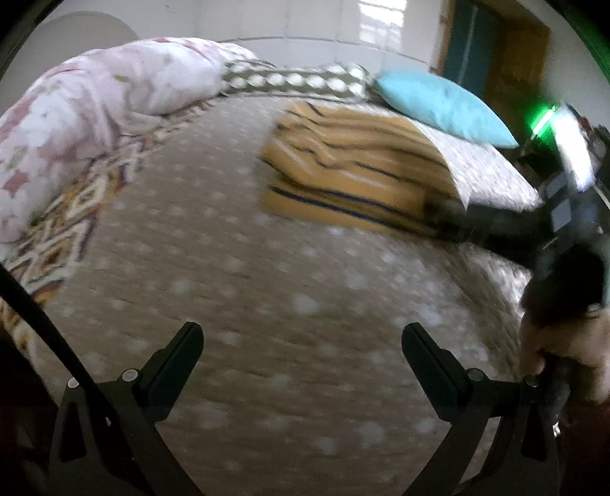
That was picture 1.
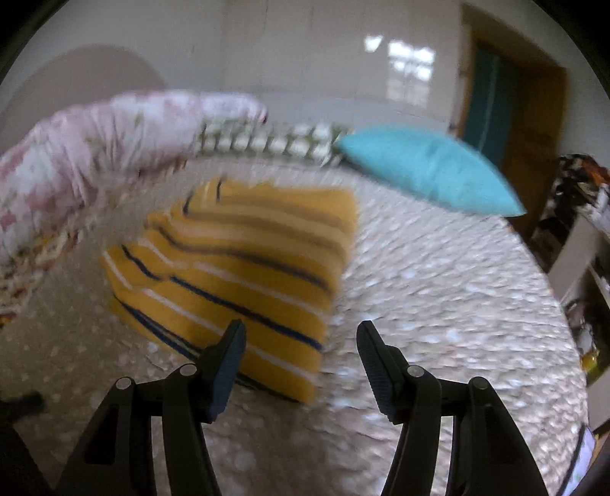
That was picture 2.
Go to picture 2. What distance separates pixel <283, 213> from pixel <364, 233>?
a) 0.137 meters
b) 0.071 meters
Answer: a
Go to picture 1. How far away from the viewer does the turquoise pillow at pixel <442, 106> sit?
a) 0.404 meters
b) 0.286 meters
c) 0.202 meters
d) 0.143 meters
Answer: a
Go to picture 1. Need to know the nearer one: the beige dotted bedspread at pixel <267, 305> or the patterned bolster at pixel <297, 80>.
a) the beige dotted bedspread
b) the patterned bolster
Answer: a
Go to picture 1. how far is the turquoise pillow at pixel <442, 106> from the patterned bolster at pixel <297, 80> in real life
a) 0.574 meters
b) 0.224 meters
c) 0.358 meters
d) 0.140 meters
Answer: c
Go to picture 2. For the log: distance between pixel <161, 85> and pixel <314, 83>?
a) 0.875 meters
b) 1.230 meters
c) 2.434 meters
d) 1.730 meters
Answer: b
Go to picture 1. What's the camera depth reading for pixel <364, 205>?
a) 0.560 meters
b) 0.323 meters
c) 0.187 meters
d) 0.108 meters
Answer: c
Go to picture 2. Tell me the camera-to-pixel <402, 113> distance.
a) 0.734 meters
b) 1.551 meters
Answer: b
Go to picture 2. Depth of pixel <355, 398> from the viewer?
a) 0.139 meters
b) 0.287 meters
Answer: a
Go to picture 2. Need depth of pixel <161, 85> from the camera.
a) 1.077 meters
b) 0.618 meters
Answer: a
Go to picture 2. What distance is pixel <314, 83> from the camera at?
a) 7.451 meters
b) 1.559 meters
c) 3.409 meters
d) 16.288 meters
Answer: b
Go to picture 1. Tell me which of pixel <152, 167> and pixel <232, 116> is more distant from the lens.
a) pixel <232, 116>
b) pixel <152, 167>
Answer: a
